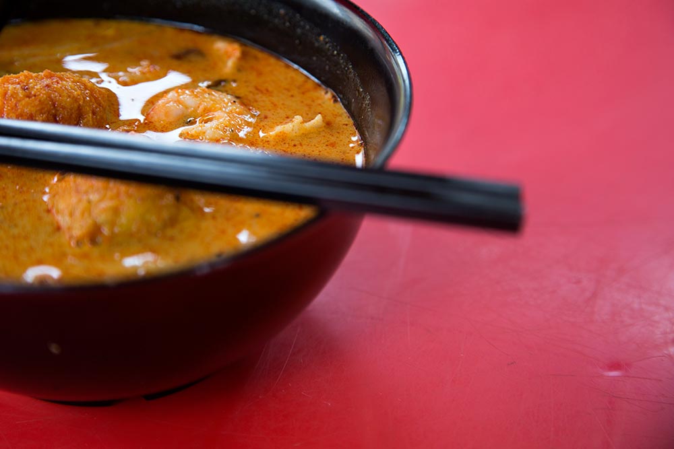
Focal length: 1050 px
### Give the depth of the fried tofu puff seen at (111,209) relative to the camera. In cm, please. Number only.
31.2

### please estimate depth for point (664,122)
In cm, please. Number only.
45.0

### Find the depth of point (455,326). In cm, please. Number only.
35.8

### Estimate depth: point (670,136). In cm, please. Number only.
44.1

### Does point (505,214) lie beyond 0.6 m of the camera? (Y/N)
N

